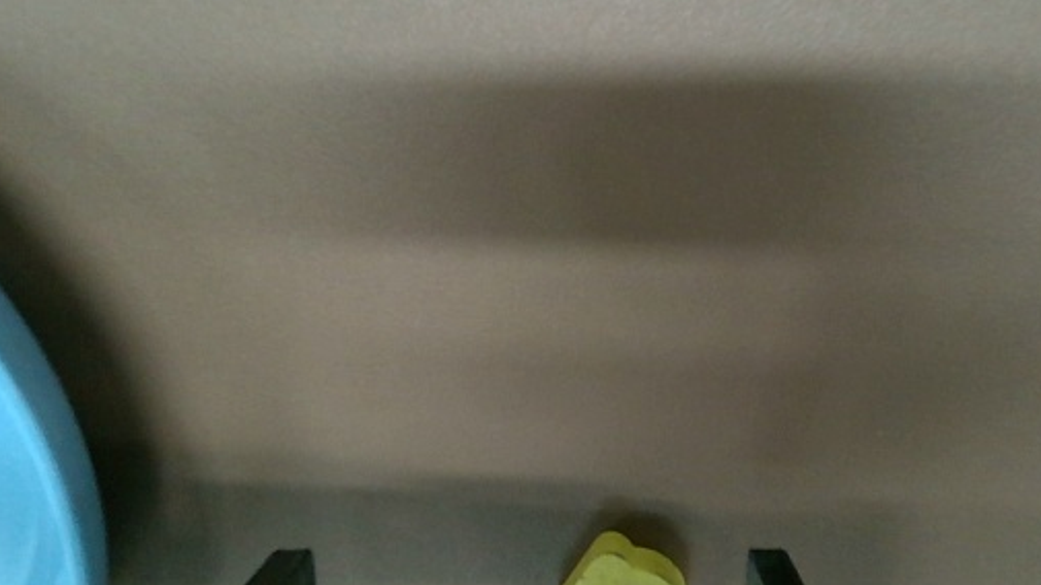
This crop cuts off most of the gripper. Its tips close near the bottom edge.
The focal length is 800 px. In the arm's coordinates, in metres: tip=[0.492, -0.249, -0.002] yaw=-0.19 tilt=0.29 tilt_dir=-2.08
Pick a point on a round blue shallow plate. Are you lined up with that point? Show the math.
Round blue shallow plate: at (9, 520)
Spot straight below the gripper: (535, 553)
Gap right in the image: about -0.110 m
Gap up in the image: about 0.010 m
Image right, in the arm's axes = (cos(yaw), sin(yaw)) = (cos(-0.19), sin(-0.19)) = (0.982, -0.189)
Image up, in the arm's axes = (-sin(yaw), cos(yaw)) = (0.189, 0.982)
Move = gap right * image right + gap up * image up = -0.110 * (0.982, -0.189) + 0.010 * (0.189, 0.982) = (-0.106, 0.031) m
Goal = tip + move = (0.492, -0.249) + (-0.106, 0.031) = (0.386, -0.218) m
Length of the move = sqrt((-0.106)^2 + 0.031^2) = 0.110 m
Lined up (within 0.02 m)? 0.110 >= 0.02, so no
